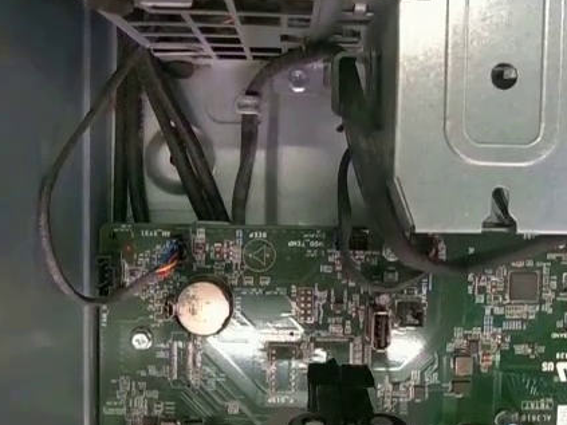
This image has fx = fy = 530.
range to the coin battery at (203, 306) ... 20.3 cm
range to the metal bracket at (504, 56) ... 11.6 cm
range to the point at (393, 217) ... 13.4 cm
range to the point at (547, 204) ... 12.0 cm
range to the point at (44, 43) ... 16.1 cm
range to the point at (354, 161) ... 13.2 cm
